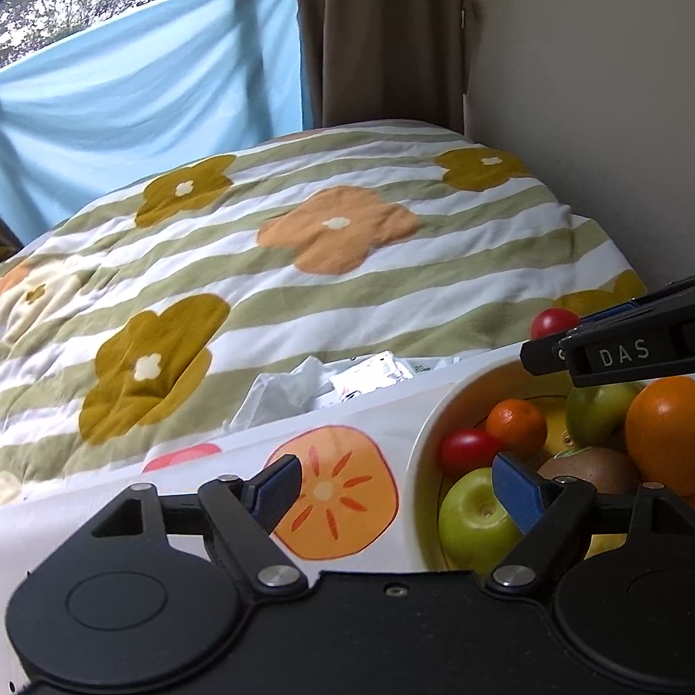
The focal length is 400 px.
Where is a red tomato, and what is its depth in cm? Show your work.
Position in the image: (468, 450)
Edges: (439, 461), (498, 440)
Apparent size = √((498 − 439)² + (461 − 440)²) = 63 px
True size ≈ 3.4 cm
Distance from the camera = focal length × true size / apparent size = 400 × 3.4 / 63 = 21.6 cm
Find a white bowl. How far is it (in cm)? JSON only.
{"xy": [431, 423], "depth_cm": 21.2}
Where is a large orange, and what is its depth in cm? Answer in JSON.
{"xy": [677, 433], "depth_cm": 14.5}
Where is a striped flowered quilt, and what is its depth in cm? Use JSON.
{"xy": [297, 257], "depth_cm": 63.1}
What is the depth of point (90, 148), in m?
0.860
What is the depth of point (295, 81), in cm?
104.6
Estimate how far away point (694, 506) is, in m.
0.153
